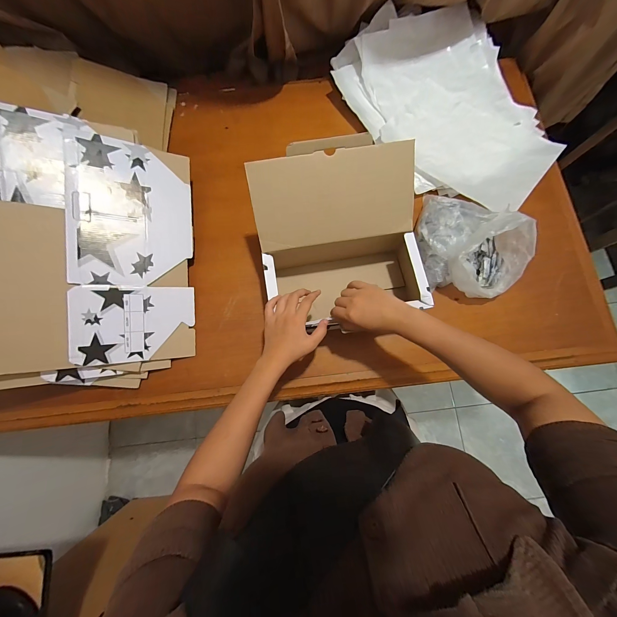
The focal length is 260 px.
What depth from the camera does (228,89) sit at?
2.229 ft

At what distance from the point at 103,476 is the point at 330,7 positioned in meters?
1.73

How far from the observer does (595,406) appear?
1.24 m

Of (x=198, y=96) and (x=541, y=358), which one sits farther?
(x=198, y=96)

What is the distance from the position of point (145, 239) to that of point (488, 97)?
82.9 cm

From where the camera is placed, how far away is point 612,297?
126.1 cm

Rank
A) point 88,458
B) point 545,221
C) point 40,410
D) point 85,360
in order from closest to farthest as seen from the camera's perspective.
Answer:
point 85,360 → point 40,410 → point 545,221 → point 88,458

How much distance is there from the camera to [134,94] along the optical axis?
0.62m

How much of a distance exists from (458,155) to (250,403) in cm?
68.3

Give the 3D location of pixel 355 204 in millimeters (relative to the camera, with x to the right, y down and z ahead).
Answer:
(85, -187, 472)

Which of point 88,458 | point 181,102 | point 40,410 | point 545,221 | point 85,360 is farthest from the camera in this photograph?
point 88,458

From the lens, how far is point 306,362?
53.4 cm

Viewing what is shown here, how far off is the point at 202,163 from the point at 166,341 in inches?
16.49

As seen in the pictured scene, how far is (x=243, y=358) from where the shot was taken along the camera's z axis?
55.3 cm

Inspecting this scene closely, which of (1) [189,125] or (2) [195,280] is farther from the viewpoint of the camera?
(1) [189,125]

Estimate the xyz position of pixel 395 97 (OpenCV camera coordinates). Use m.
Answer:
(0.207, -0.504, 0.628)

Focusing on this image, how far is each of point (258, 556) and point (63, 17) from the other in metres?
0.99

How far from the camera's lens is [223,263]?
0.58 meters

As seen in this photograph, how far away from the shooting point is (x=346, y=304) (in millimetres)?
423

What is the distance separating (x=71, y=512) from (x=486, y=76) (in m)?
1.86

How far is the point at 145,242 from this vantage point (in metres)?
0.51

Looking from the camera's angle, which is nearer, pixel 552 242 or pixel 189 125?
pixel 552 242

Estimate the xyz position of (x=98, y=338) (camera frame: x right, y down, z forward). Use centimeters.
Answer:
(-37.9, 5.4, 47.3)
